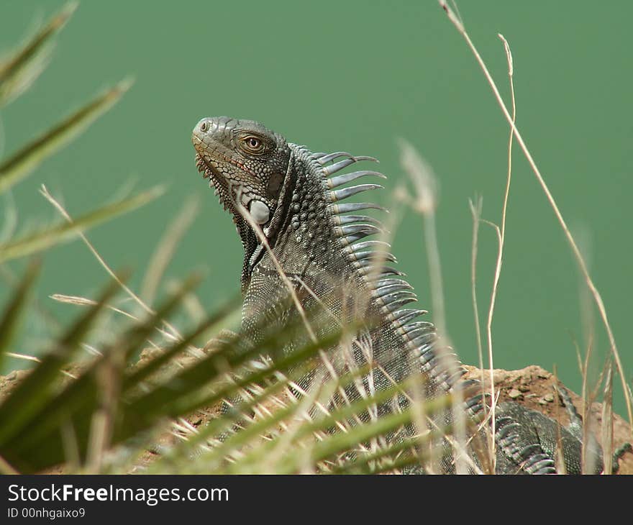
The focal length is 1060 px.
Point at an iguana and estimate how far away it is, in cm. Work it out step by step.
Position in the image: (350, 277)
Endpoints: (195, 128), (600, 470)
Size in the image = sqrt((600 - 195)^2 + (470 - 128)^2) = 530 px
Actual size: about 34.0 cm
Depth = focal length * actual size / size in the image = 1060 * 34.0 / 530 = 68.0 cm
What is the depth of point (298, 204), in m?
0.71
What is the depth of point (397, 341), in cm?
63.7
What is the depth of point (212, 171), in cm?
72.4
